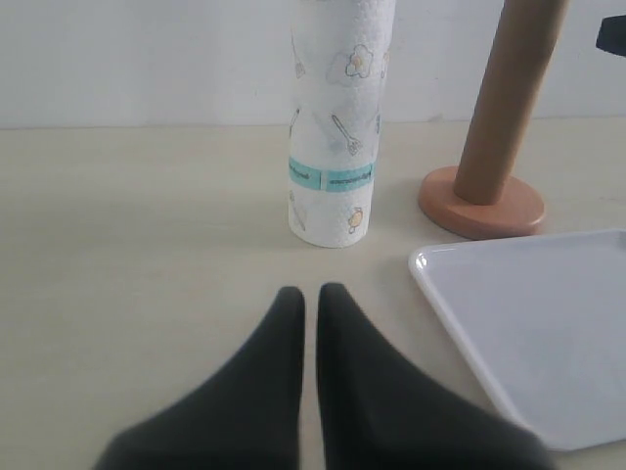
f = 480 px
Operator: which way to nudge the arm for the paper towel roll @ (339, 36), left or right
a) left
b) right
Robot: b
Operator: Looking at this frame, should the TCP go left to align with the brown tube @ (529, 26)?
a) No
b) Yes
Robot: a
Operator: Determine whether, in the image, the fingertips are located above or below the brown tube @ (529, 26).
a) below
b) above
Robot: a
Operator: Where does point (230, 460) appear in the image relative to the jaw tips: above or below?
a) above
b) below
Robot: b
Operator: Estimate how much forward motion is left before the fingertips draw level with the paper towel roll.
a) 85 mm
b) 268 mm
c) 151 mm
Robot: b
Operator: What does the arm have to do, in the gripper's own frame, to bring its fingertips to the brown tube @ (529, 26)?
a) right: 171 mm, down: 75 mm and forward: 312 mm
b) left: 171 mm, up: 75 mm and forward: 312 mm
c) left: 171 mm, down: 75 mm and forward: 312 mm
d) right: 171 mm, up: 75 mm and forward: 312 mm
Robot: d
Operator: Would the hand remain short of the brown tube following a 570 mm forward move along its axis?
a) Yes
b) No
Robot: b
